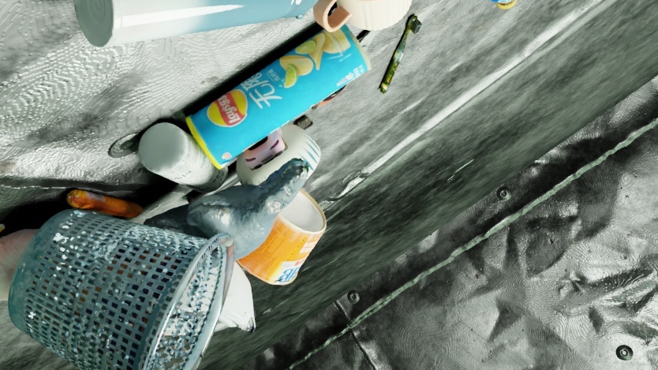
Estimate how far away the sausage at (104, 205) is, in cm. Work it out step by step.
Opposite edges: (66, 196), (141, 211)
True size across the line of sight: about 9.6 cm
Size in the image = sqrt((141 - 66)^2 + (211 - 196)^2) = 76 px
Focal length: about 720 px
Depth = focal length * true size / size in the image = 720 * 9.6 / 76 = 90.9 cm
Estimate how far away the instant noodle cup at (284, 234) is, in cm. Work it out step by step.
Opposite edges: (317, 202), (253, 276)
True size across the line of sight: about 16.1 cm
Size in the image = sqrt((317 - 253)^2 + (276 - 202)^2) = 98 px
Depth = focal length * true size / size in the image = 720 * 16.1 / 98 = 118.3 cm
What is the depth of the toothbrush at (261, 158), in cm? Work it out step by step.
Opposite edges: (214, 190), (320, 148)
True size across the line of sight: about 16.3 cm
Size in the image = sqrt((320 - 214)^2 + (190 - 148)^2) = 114 px
Depth = focal length * true size / size in the image = 720 * 16.3 / 114 = 102.9 cm
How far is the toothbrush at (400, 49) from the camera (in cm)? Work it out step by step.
Opposite edges: (416, 15), (383, 93)
True size across the line of sight: about 11.8 cm
Size in the image = sqrt((416 - 383)^2 + (93 - 15)^2) = 85 px
Depth = focal length * true size / size in the image = 720 * 11.8 / 85 = 100.0 cm
